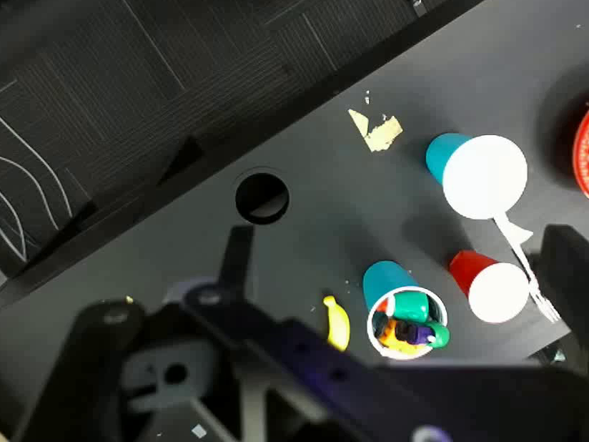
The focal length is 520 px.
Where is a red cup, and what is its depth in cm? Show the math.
Location: (491, 282)
Opposite edges: (477, 316), (495, 260)
Apparent span = √((495 − 477)² + (316 − 260)²) = 59 px
Actual span ≈ 7.4 cm
Distance from the camera = focal length × actual span ÷ apparent span = 520 × 7.4 ÷ 59 = 65.2 cm
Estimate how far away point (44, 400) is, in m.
0.085
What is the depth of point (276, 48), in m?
1.394
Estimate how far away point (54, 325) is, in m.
0.733
